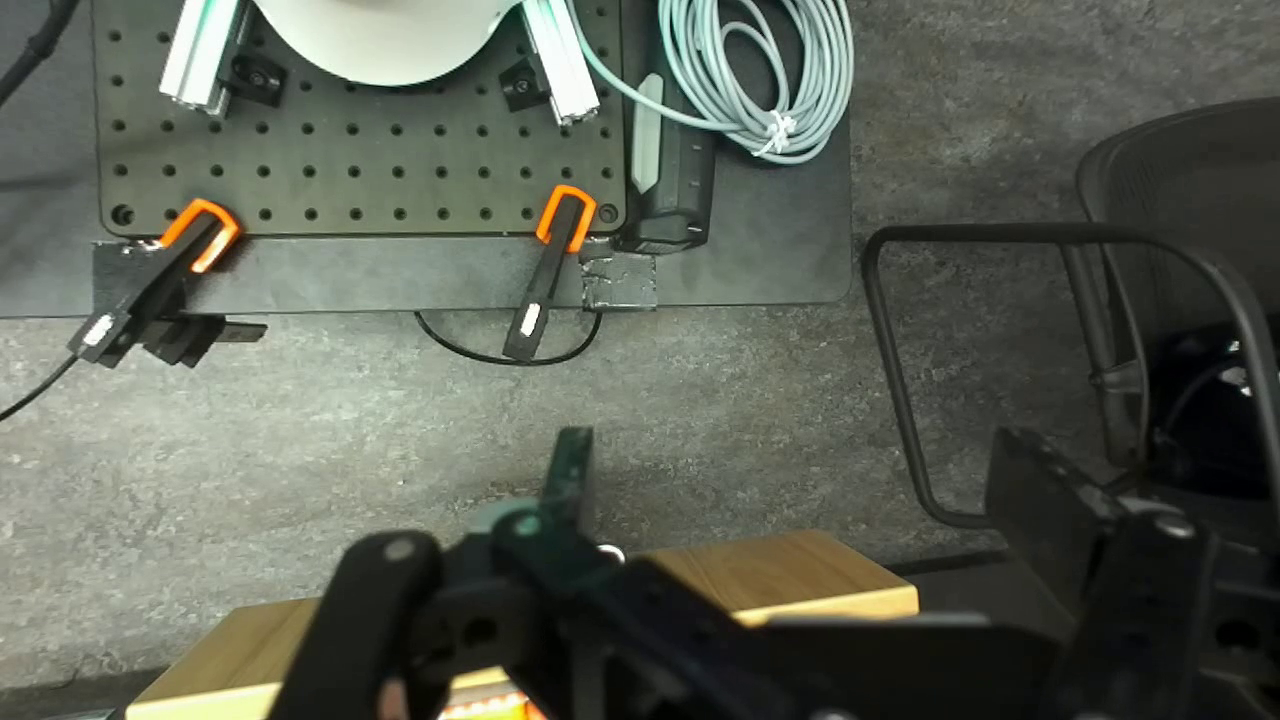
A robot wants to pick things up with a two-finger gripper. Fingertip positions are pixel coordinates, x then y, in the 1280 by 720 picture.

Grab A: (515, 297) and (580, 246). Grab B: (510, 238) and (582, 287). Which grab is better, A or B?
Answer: B

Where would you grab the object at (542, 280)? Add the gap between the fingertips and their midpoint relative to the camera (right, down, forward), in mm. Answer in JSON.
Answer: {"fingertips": [[522, 258], [575, 283]], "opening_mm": 37, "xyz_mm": [-60, -58, 469]}

